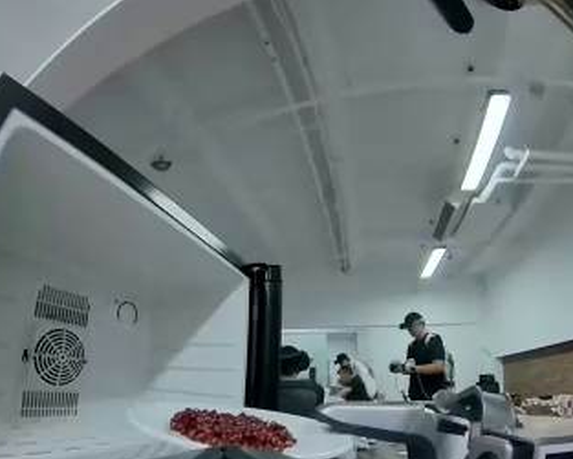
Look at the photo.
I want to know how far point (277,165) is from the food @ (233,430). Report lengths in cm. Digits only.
327.7
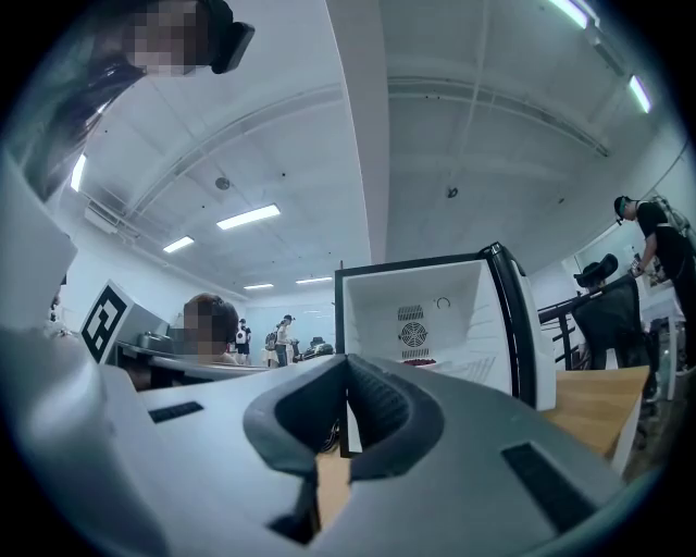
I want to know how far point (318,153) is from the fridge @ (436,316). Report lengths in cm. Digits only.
260.7
